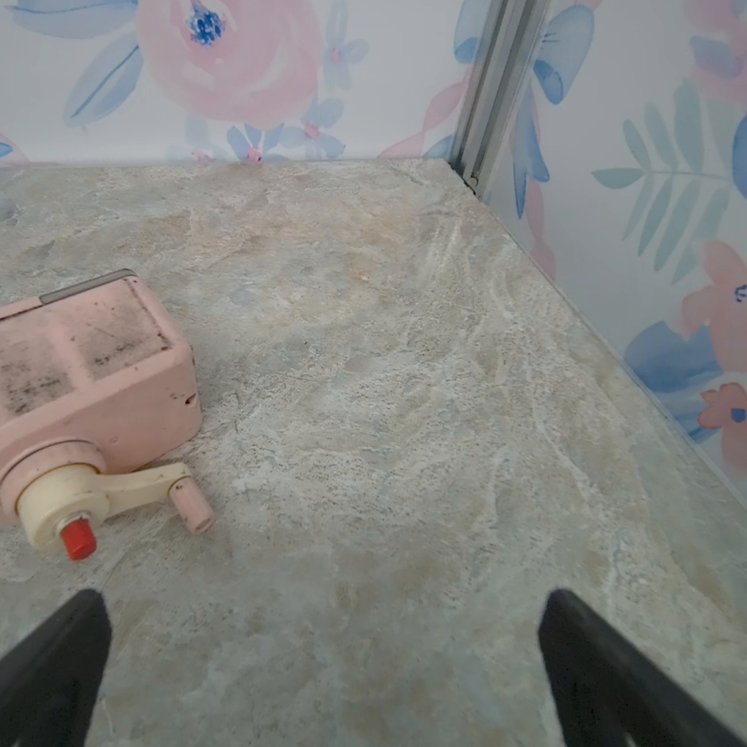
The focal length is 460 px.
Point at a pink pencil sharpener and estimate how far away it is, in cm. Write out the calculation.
Location: (60, 393)
Endpoints: (37, 298), (99, 522)
Size in pixels = √((99 - 37)² + (522 - 298)²) = 232 px
Actual size ≈ 8.6 cm
Distance from the camera = focal length × actual size / size in pixels = 460 × 8.6 / 232 = 17.1 cm
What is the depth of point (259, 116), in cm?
41.1
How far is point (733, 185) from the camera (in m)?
0.261
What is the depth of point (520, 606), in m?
0.188
